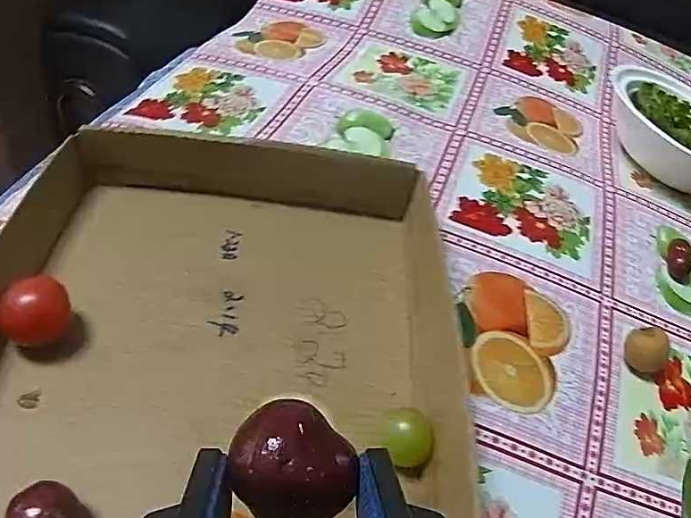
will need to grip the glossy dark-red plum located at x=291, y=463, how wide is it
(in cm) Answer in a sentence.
Side to side, the width of the glossy dark-red plum located at x=291, y=463 is about 2.9cm.

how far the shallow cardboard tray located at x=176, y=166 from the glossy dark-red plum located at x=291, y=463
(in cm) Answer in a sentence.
The segment joining the shallow cardboard tray located at x=176, y=166 and the glossy dark-red plum located at x=291, y=463 has a length of 24.0cm.

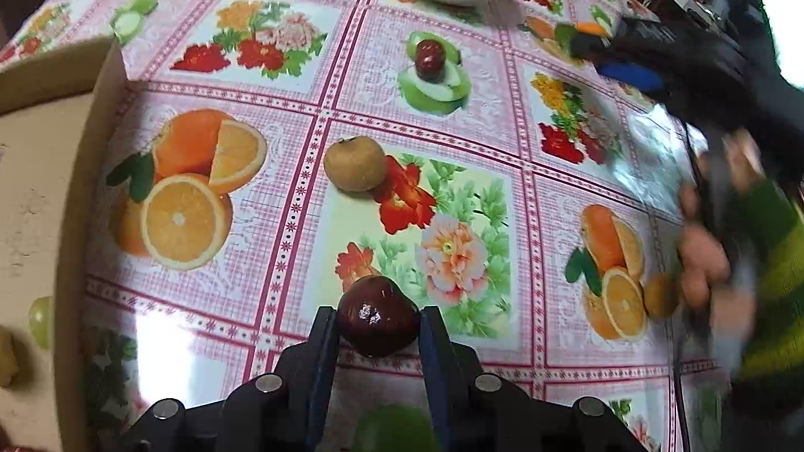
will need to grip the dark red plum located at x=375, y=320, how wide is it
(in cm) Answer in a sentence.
Side to side, the width of the dark red plum located at x=375, y=320 is about 2.9cm.

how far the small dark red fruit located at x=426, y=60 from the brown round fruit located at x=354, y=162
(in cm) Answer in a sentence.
The segment joining the small dark red fruit located at x=426, y=60 and the brown round fruit located at x=354, y=162 has a length of 10.4cm.

